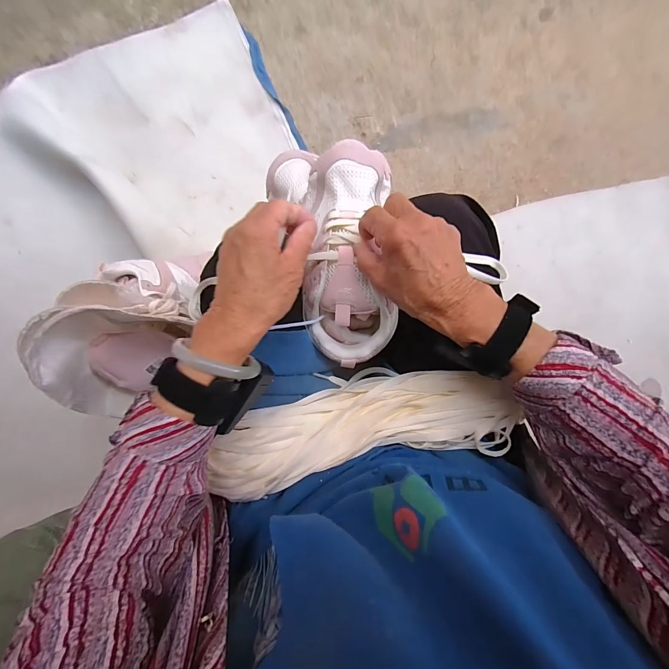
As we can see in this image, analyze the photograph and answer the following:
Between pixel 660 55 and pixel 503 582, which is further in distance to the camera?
pixel 660 55

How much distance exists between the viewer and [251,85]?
815 mm

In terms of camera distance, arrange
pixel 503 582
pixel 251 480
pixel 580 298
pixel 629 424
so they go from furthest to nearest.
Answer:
pixel 580 298
pixel 251 480
pixel 629 424
pixel 503 582

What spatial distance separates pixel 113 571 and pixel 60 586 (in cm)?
2.8

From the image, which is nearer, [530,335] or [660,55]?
[530,335]

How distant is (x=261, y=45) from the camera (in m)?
0.830

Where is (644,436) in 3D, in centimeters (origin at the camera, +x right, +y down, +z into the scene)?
(20.5, 6.8, 22.7)

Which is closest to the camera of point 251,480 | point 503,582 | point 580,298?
point 503,582

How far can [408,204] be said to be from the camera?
289 mm

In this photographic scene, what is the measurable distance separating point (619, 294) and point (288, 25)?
39.58 inches

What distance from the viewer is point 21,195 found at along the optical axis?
31.67 inches

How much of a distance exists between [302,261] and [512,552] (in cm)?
24.3

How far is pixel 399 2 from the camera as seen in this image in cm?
82.5

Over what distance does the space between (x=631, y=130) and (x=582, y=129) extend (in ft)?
0.378

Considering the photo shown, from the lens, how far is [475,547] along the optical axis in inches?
7.92

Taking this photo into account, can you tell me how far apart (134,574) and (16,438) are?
107.1 centimetres

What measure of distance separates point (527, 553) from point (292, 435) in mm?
218

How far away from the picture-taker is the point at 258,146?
0.811m

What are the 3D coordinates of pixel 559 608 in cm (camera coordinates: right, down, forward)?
(11.0, 13.4, 16.8)

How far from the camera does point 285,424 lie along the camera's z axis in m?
0.356

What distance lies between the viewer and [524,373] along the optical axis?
0.842ft

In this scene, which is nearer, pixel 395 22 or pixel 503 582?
pixel 503 582

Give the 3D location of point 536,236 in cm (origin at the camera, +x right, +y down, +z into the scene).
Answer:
(45.4, -22.0, 77.3)
